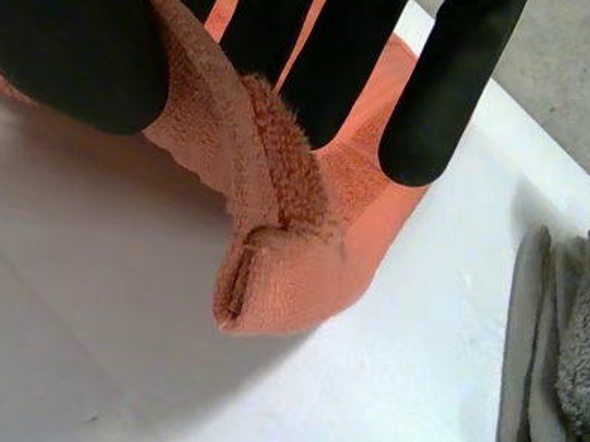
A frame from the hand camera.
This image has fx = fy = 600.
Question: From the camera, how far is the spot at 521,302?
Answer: About 30 cm

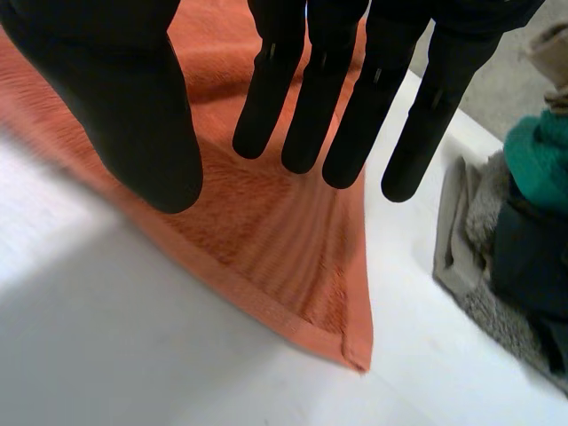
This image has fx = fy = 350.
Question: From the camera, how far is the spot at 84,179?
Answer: About 14 cm

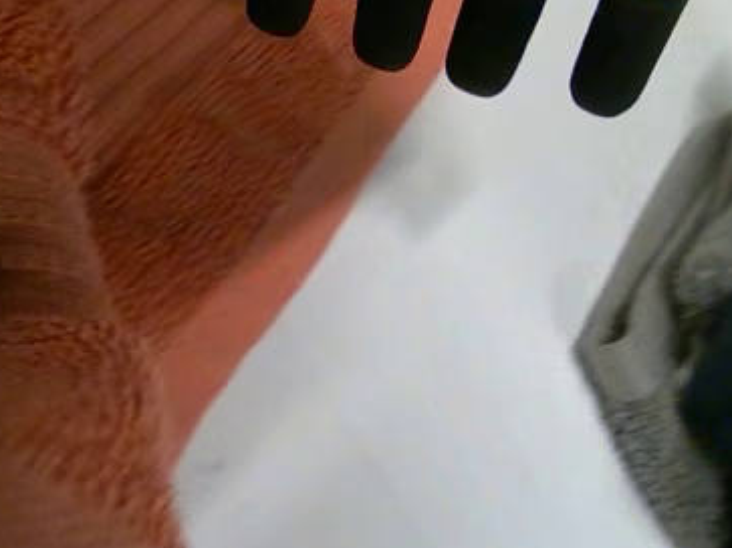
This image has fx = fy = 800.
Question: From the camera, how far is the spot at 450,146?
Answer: About 23 cm

